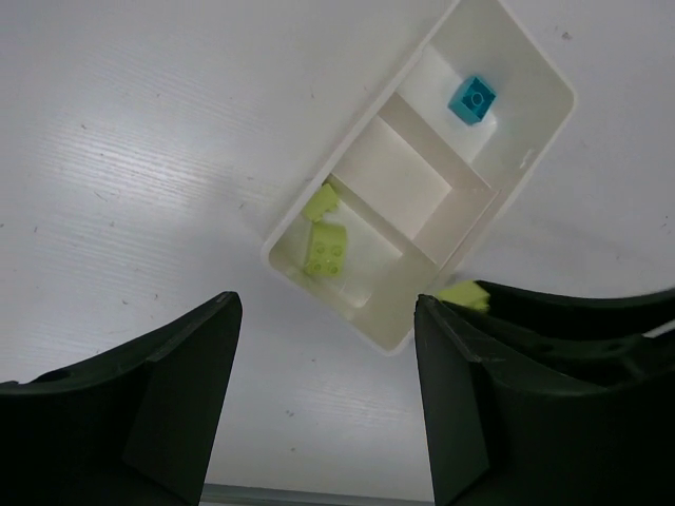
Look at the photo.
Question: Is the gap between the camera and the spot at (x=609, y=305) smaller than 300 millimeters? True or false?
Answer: True

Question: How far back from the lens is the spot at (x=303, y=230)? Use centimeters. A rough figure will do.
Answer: 39 centimeters

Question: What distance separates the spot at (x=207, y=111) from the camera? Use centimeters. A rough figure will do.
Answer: 36 centimeters

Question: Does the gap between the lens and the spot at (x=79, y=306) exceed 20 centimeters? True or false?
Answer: True

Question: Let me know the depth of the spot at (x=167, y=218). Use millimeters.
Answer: 358 millimeters

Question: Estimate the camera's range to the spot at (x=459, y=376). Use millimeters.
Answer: 85 millimeters

